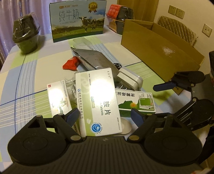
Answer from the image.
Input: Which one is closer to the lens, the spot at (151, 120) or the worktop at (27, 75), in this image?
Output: The spot at (151, 120) sits closer.
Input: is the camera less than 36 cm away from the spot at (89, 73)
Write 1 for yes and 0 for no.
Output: 1
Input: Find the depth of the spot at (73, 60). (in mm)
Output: I'd say 291 mm.
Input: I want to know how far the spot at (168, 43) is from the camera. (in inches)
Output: It's 9.2 in away.
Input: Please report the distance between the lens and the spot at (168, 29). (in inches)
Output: Approximately 26.4 in.
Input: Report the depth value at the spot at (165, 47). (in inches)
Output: 9.9 in from the camera.
